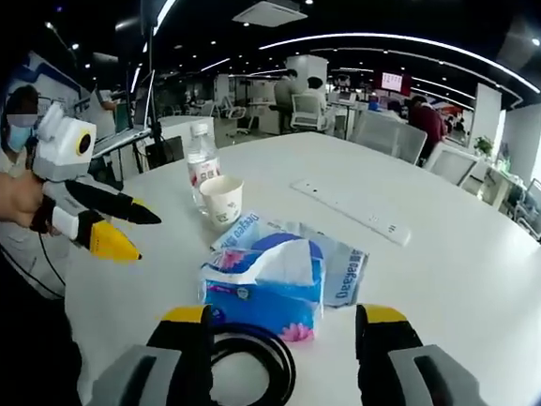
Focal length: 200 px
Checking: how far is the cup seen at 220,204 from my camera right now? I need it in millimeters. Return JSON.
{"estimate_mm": 304}
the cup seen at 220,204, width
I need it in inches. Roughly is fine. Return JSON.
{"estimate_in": 2}
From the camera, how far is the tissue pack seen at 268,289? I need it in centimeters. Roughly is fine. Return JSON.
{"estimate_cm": 19}
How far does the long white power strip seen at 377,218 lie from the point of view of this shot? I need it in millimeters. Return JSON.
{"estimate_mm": 383}
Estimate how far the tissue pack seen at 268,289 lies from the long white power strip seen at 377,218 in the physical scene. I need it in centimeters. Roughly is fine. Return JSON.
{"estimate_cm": 30}
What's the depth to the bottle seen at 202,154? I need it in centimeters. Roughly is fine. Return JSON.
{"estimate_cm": 31}
